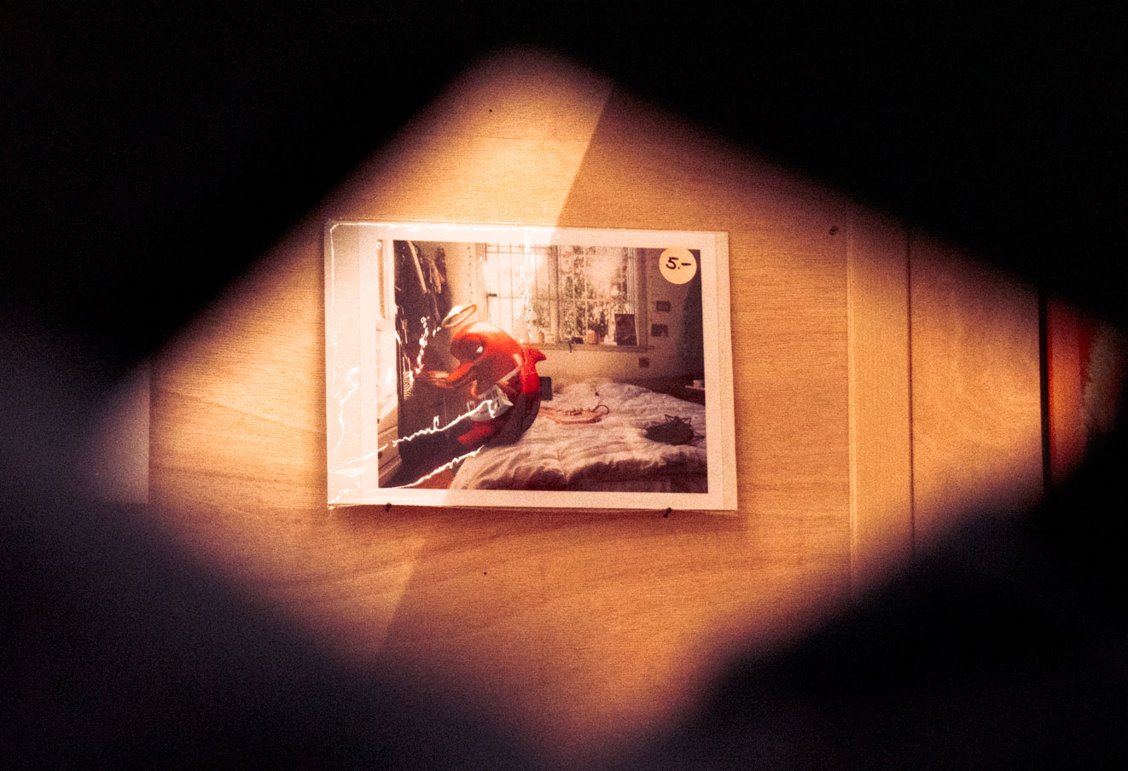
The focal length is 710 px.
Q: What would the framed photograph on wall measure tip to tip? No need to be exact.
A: ~15 cm
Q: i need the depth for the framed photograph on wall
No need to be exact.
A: ~27 cm
